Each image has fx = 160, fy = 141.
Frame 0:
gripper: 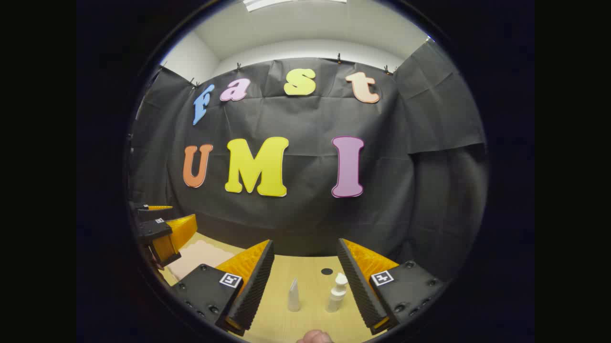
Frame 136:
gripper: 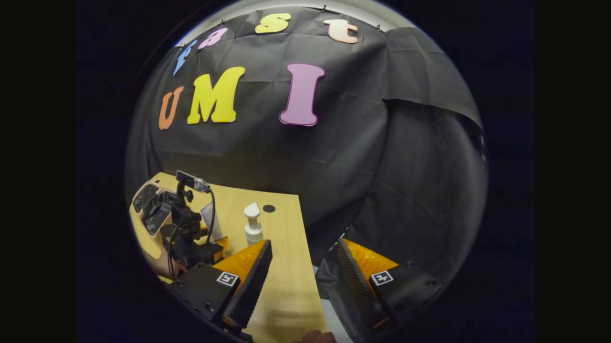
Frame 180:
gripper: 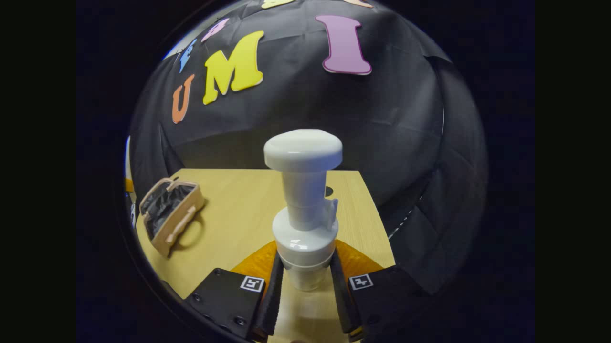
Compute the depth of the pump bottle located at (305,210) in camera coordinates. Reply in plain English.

It's 0.081 m away.

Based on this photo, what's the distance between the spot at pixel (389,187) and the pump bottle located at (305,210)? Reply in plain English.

Approximately 0.726 m.

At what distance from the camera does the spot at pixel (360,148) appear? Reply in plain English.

Its depth is about 0.568 m.

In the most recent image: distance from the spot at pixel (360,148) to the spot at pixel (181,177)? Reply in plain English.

They're about 0.878 m apart.

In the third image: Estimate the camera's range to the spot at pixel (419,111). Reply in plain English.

I'd say 0.436 m.

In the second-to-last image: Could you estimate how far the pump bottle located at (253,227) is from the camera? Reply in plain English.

Somewhere near 0.336 m.

